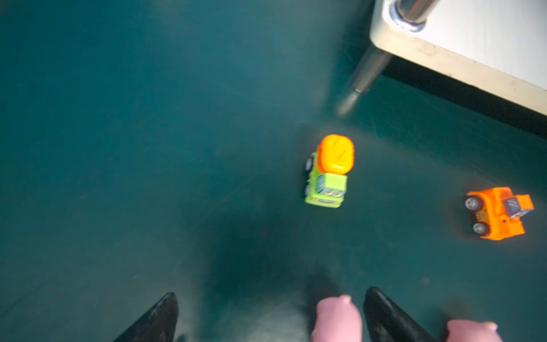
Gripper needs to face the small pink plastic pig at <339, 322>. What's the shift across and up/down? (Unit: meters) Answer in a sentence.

The horizontal and vertical correction to target the small pink plastic pig at <339, 322> is 0.048 metres to the right and 0.046 metres down.

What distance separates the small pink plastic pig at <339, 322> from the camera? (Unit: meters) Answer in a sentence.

The distance from the camera to the small pink plastic pig at <339, 322> is 0.129 metres.

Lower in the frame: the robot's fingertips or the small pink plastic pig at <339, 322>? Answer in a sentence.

The small pink plastic pig at <339, 322> is lower in the frame.

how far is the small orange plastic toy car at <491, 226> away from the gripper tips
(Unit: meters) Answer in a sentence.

From the end effector fingertips to the small orange plastic toy car at <491, 226> it is 0.215 metres.

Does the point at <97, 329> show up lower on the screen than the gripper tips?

Yes.

